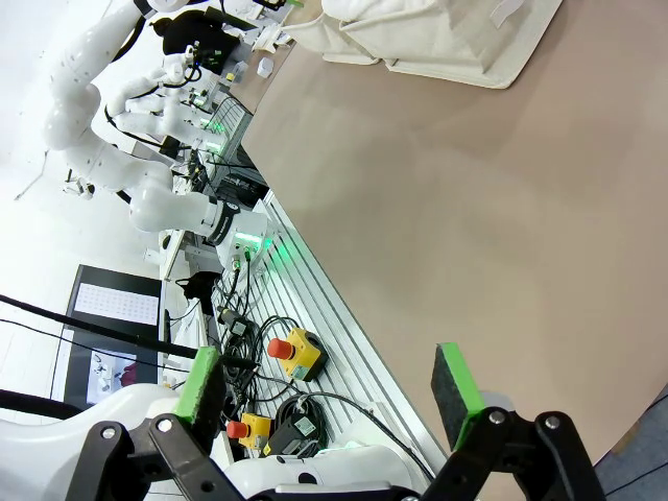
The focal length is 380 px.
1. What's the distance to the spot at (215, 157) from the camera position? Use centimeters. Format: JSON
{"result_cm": 195.5}
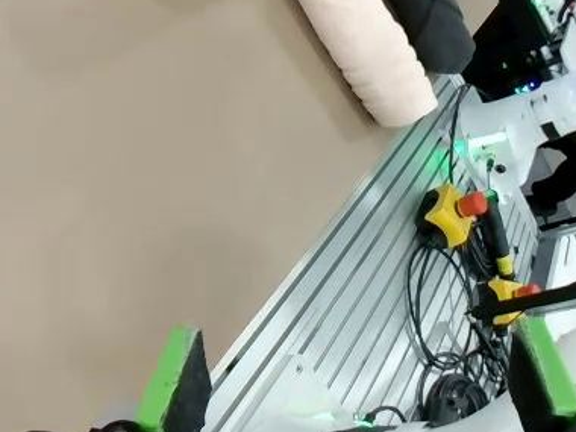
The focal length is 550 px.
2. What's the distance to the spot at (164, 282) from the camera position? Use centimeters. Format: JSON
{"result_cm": 36.1}
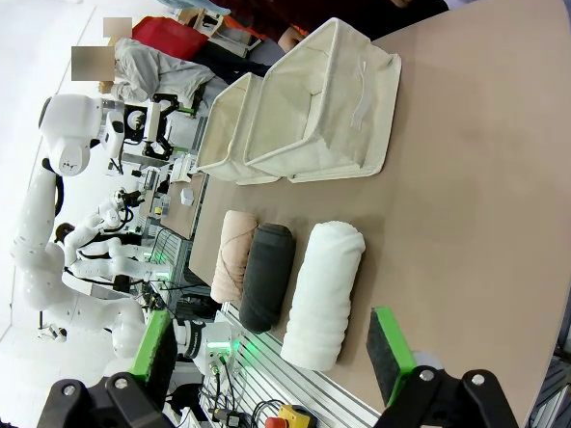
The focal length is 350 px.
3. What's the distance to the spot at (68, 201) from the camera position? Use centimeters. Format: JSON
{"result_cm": 441.6}
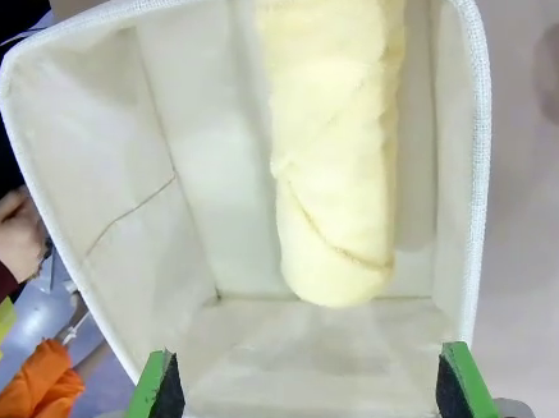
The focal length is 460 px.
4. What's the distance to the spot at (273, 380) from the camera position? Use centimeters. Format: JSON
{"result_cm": 33.5}
